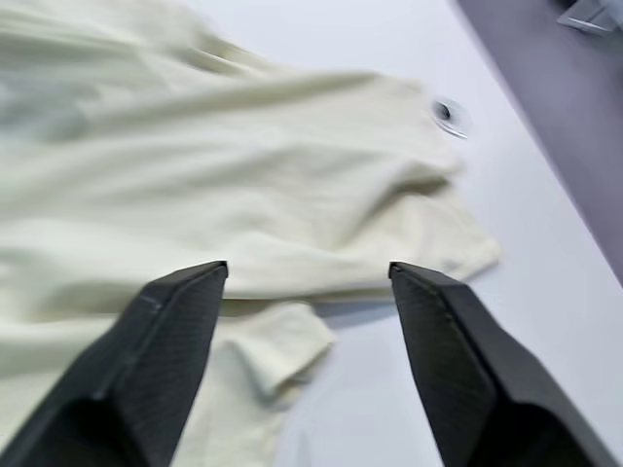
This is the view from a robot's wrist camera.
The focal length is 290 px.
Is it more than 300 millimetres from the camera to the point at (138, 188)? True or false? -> False.
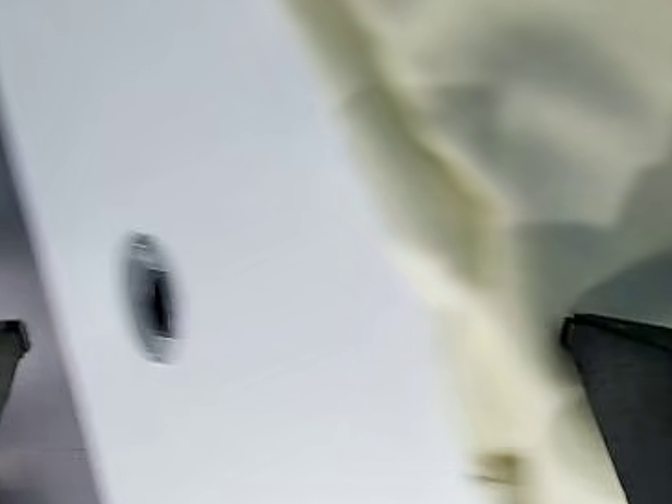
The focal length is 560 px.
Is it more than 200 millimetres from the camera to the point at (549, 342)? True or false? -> False.
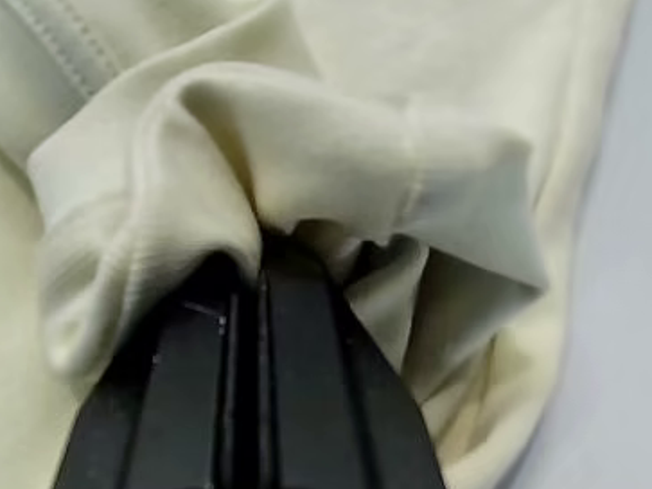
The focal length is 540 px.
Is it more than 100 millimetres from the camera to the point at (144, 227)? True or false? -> False.
